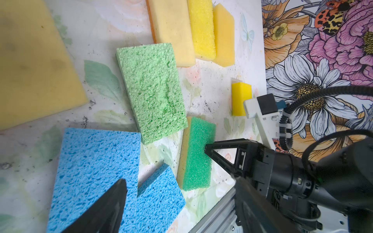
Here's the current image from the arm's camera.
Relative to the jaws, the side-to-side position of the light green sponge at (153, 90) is 0.03 m left.
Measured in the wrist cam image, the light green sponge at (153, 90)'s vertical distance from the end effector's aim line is 0.03 m up.
